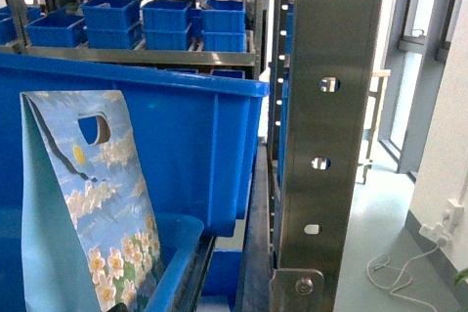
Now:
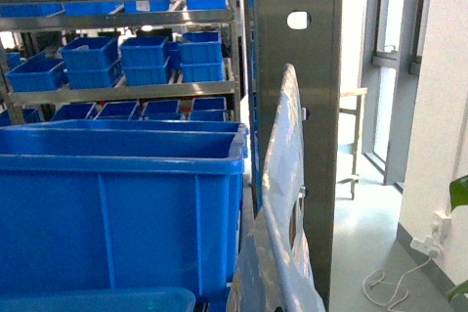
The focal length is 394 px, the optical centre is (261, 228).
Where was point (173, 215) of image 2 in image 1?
[188, 137]
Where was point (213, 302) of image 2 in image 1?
[221, 236]
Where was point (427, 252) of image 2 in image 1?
[435, 240]
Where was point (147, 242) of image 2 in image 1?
[158, 163]
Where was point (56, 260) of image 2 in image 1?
hidden
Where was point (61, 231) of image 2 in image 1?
hidden
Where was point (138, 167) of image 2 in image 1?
[156, 80]
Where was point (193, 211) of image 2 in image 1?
[210, 135]
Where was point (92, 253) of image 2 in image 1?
hidden
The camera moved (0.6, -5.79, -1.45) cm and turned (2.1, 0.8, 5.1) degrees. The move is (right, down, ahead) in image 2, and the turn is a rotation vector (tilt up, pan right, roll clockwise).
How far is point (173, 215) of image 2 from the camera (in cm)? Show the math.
Same point in image 1: (188, 137)
Lens distortion: small
Without the rotation = (188, 137) rotated by (-2.1, -0.8, -5.1) degrees = (176, 159)
Parallax in y = 159 − 215 = -56 px
Pixels from centre = 159 − 228 = -69 px
Depth = (focal length × move down − pixels from centre × move ahead) ÷ parallax = (394 × (-5.79) − (-69) × (-1.45)) ÷ (-56) = (-2281.26 − 100.05) ÷ (-56) = -2381.31 ÷ (-56) = 42.5 cm
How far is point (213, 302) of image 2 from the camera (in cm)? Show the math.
Same point in image 1: (221, 236)
Lens distortion: small
Without the rotation = (221, 236) rotated by (-2.1, -0.8, -5.1) degrees = (217, 254)
Parallax in y = 254 − 302 = -48 px
Pixels from centre = 254 − 228 = 26 px
Depth = (focal length × move down − pixels from centre × move ahead) ÷ parallax = (394 × (-5.79) − 26 × (-1.45)) ÷ (-48) = (-2281.26 − (-37.7)) ÷ (-48) = -2243.56 ÷ (-48) = 46.7 cm
